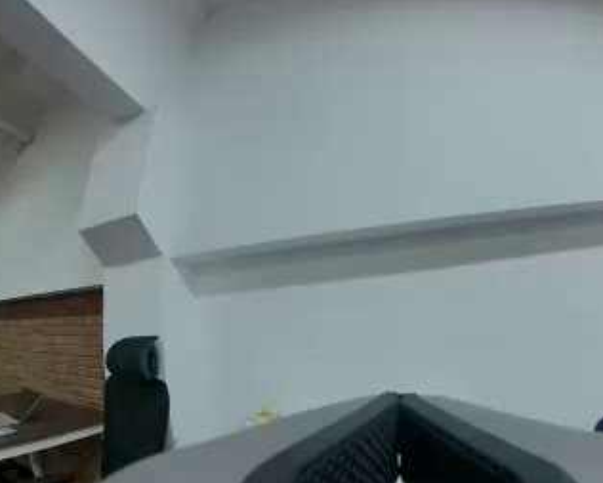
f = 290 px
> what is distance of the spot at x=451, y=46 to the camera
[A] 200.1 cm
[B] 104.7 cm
[B]
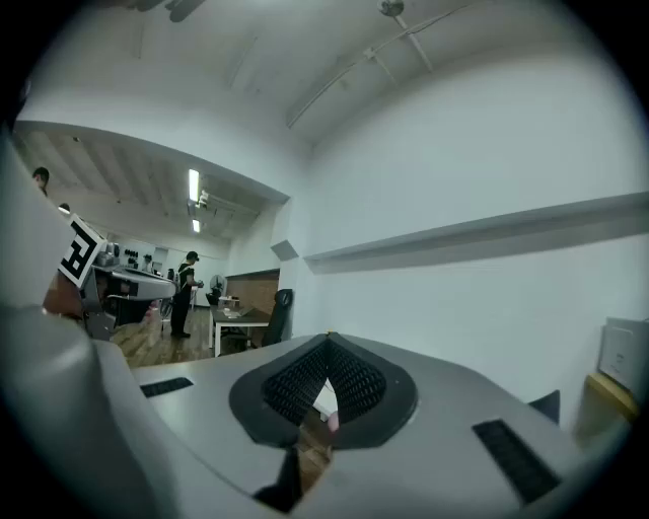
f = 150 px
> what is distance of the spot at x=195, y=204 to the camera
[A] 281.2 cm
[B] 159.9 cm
[A]
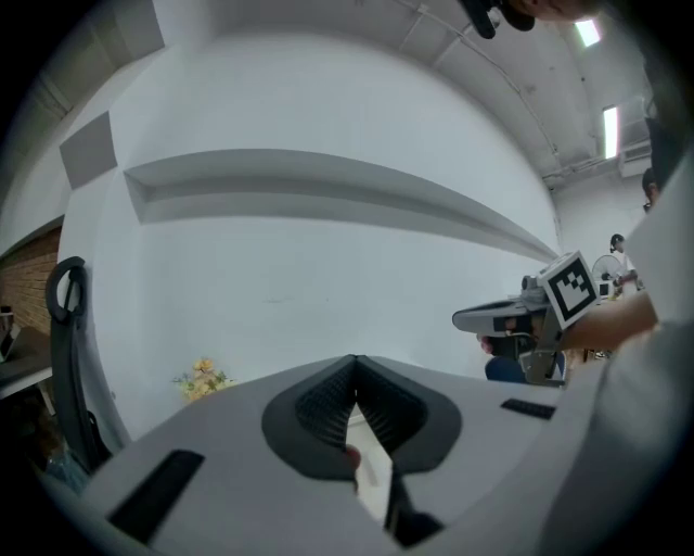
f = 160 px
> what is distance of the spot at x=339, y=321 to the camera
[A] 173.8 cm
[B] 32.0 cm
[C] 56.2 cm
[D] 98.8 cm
[C]
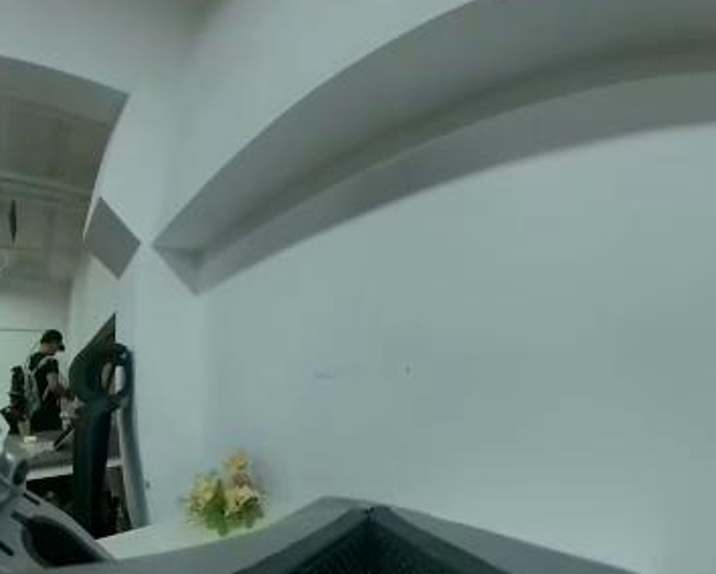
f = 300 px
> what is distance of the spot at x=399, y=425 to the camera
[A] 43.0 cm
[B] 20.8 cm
[A]
